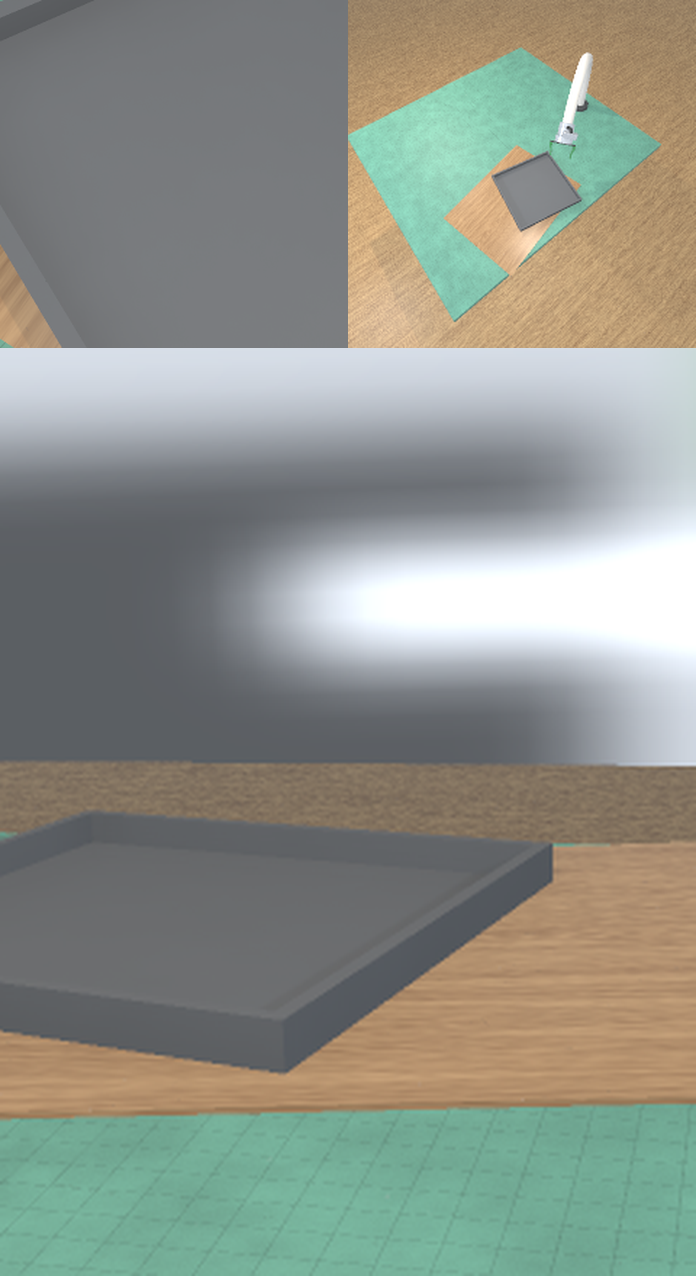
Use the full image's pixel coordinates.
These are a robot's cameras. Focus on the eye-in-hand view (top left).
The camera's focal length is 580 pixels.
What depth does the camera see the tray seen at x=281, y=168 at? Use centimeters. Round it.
28 centimeters
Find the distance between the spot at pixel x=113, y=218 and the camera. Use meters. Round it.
0.26 meters
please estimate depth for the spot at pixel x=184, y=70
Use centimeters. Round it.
29 centimeters
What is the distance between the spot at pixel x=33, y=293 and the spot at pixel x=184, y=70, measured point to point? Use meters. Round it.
0.13 meters
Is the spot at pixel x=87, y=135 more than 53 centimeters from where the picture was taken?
No
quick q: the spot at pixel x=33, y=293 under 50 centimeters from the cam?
Yes
